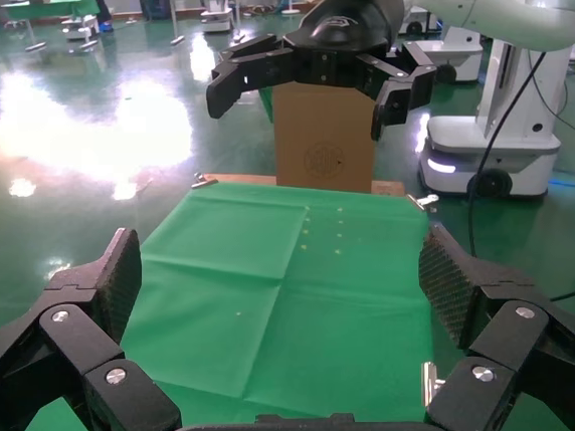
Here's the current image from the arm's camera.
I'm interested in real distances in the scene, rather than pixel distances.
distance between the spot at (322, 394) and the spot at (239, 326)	17.6 centimetres
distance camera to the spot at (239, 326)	72.7 centimetres
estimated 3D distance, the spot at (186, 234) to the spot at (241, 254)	13.6 centimetres
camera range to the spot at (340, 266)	87.4 centimetres
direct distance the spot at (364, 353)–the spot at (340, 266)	21.0 centimetres
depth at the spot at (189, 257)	86.3 centimetres
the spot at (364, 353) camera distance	70.1 centimetres
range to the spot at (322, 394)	63.3 centimetres
